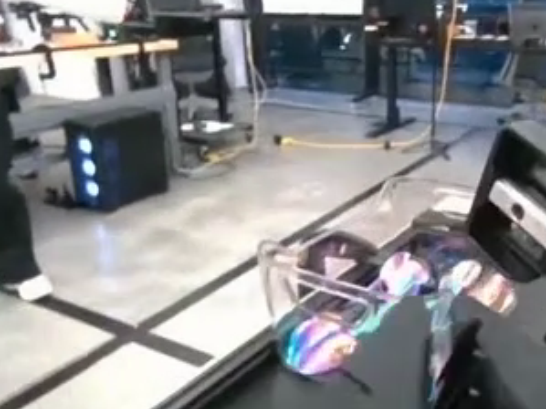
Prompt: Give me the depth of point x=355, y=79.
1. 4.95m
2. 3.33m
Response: 1.

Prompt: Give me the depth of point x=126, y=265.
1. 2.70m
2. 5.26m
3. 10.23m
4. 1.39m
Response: 1.

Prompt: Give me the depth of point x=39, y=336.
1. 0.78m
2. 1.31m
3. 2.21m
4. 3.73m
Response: 3.

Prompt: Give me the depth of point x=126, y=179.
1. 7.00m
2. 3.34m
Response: 2.

